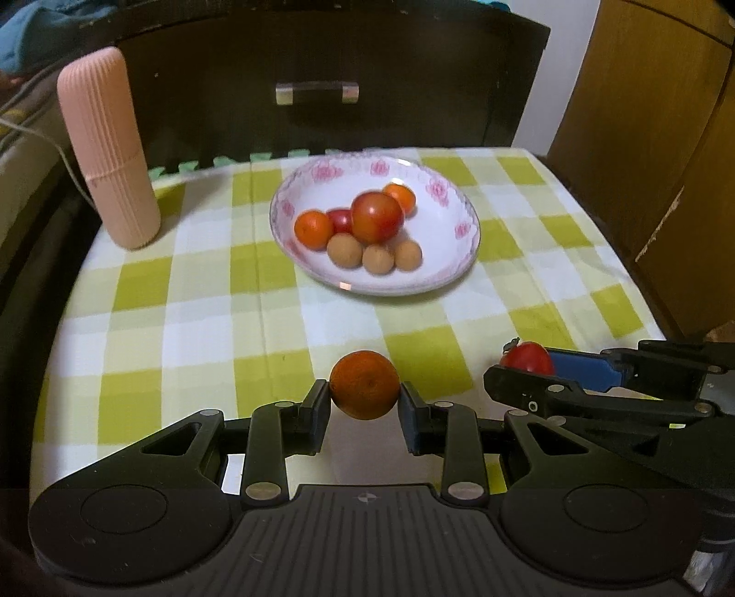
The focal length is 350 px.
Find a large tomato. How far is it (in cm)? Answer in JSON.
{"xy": [379, 216], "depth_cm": 24.5}
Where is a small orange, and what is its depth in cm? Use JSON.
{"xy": [363, 380], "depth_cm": 13.9}
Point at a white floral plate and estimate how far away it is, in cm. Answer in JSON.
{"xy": [442, 224], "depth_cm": 31.1}
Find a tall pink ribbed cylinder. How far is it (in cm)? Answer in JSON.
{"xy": [113, 121], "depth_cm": 17.0}
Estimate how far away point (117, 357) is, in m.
0.21
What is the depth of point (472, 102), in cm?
35.4
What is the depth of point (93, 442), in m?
0.17
